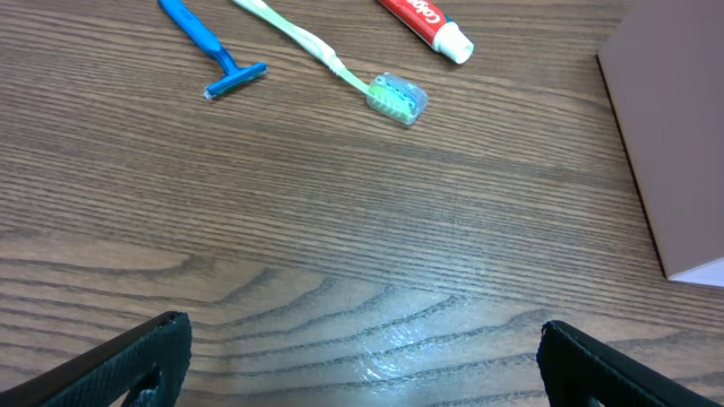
Input: Need the vertical delta between the gripper's pointing axis and the blue razor at (209, 45) in end-effector coordinates. Answer in mm. Leave out the unit. Positive means down.
Output: -61
Input: how much left or right till im lined up with the red toothpaste tube at (428, 23)
Answer in mm. Leave out the unit. Count right as positive.
Output: 46
Input: What direction, left or right, puts the gripper in line with the blue razor at (209, 45)?
Output: left
Input: my fingertips and the toothbrush at (328, 57): how far apart in mm? Leave out the unit.
Output: 203
Input: how far is the red toothpaste tube at (428, 23) off the gripper line vertically in the hand cam
Answer in mm. Leave out the unit. Count down as positive.
Output: -74
